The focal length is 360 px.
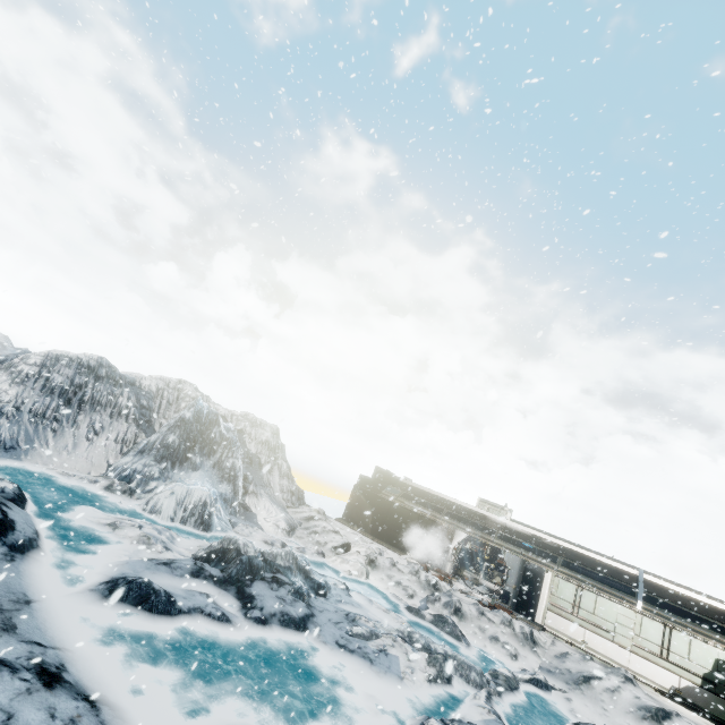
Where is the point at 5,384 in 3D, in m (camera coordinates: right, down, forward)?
(-16.34, 1.01, 16.58)

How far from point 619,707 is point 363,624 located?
10619 millimetres

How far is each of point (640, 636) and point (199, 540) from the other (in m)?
20.8

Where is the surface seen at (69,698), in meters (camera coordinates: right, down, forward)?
(-4.36, 5.00, 5.39)

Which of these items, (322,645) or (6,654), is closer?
(6,654)

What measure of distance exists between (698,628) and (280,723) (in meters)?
20.4

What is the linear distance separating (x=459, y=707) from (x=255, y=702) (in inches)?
255

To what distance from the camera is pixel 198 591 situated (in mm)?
10383

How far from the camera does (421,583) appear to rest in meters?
19.3

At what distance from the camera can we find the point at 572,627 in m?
18.6

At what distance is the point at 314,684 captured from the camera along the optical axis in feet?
29.2

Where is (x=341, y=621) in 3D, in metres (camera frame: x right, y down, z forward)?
(-0.70, 8.66, 12.13)

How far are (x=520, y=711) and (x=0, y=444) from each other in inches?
848

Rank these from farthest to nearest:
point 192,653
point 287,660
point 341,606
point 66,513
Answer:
point 341,606 > point 66,513 > point 287,660 > point 192,653

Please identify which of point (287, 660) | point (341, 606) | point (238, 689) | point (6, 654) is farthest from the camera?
point (341, 606)

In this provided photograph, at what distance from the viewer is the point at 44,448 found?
1642 centimetres

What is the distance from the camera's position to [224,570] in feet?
39.0

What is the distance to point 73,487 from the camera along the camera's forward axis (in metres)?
14.8

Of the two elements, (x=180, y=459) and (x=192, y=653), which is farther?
(x=180, y=459)

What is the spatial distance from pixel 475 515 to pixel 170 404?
22.3m

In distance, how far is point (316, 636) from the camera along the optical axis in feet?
35.2

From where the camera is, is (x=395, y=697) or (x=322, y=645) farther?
(x=322, y=645)

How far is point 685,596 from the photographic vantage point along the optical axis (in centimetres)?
1897
